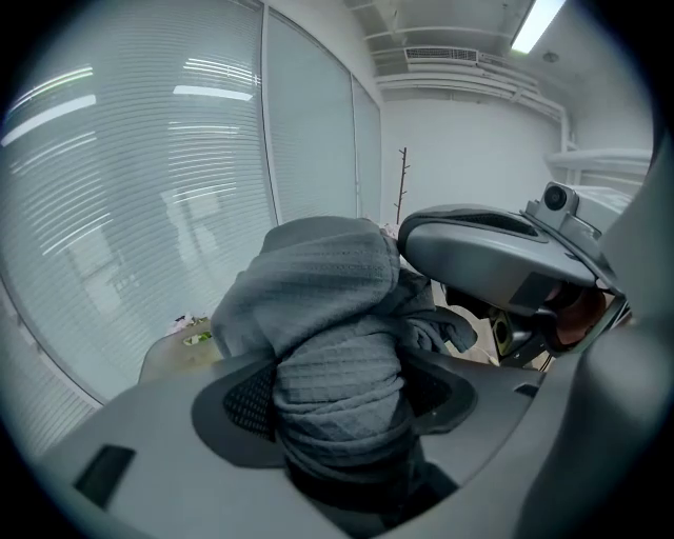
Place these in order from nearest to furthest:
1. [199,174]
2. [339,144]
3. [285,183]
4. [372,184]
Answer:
[199,174]
[285,183]
[339,144]
[372,184]

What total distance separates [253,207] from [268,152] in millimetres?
273

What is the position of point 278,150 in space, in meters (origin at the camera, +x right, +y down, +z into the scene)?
(-0.283, -0.589, 0.648)

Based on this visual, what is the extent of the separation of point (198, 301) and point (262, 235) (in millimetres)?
415

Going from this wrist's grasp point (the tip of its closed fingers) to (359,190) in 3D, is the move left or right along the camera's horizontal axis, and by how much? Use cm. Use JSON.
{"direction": "right", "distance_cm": 24.2}

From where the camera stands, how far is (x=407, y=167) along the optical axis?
2028 mm

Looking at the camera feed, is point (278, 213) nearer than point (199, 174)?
No

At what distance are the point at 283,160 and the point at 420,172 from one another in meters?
2.19

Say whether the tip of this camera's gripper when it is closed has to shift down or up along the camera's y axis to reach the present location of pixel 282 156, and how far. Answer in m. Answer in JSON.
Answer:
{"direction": "up", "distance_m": 0.628}

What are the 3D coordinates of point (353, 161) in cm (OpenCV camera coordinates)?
(16.2, -101.8, 132.4)

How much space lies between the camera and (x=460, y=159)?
5.543ft

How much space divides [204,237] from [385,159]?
2533mm

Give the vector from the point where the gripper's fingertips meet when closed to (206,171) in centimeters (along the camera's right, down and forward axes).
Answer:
(-47.5, -41.0, 31.4)

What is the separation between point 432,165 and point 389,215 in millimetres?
1016

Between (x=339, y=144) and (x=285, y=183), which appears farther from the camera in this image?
(x=339, y=144)

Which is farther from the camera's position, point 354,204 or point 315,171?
point 354,204

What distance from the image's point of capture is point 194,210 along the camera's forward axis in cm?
42.9

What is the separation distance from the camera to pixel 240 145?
19.49 inches

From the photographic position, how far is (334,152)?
3.424 ft

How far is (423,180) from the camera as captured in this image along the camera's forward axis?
2.02 metres

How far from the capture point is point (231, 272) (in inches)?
24.47

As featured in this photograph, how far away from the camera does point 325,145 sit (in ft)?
3.08

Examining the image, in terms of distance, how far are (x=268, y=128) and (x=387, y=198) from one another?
2.12 meters

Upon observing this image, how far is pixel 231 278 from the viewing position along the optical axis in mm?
627

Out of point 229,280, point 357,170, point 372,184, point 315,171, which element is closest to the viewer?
point 229,280

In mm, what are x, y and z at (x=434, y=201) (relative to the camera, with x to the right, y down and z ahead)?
(1491, -1030, 2075)

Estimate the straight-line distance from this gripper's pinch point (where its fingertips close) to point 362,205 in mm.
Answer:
1827
